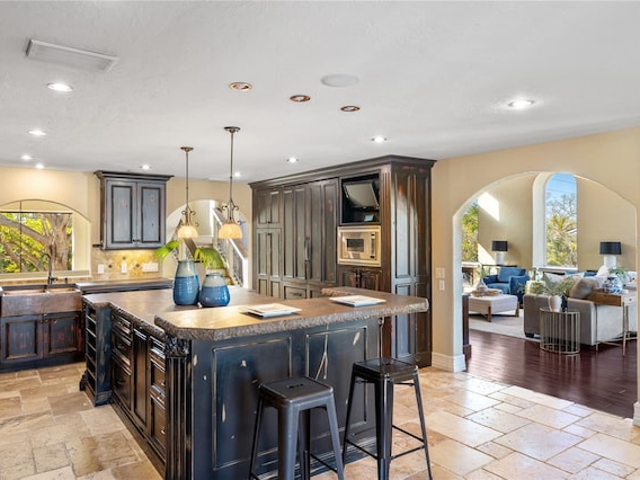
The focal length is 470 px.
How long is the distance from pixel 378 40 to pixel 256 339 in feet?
5.68

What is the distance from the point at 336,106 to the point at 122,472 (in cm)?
275

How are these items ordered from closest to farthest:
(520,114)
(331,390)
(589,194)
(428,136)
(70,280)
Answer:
(331,390) < (520,114) < (428,136) < (70,280) < (589,194)

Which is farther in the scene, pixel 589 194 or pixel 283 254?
pixel 589 194

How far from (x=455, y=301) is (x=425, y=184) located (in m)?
1.37

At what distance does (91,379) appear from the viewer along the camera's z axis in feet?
14.3

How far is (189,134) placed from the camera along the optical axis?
3.98 m

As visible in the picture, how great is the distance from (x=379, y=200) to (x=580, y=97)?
2.62 meters

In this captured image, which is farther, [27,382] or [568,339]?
[568,339]

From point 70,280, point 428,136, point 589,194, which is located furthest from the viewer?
point 589,194

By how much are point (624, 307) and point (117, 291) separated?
22.2 ft

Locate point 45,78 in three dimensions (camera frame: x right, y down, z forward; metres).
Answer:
(-1.49, -0.88, 2.53)

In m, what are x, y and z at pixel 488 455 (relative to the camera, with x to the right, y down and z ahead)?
(1.16, 1.48, 3.28)

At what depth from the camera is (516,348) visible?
6394 millimetres

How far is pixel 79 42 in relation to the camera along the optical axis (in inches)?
81.3

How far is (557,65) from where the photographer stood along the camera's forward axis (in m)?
2.45

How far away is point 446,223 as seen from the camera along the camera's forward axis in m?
5.32

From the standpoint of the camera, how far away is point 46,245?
6.07m

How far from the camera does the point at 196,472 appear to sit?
258 centimetres

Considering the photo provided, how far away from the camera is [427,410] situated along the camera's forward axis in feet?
13.5

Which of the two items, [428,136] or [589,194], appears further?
[589,194]

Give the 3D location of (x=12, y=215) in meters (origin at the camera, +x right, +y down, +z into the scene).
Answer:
(-3.85, -0.30, 5.85)

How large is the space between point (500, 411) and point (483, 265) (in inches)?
321
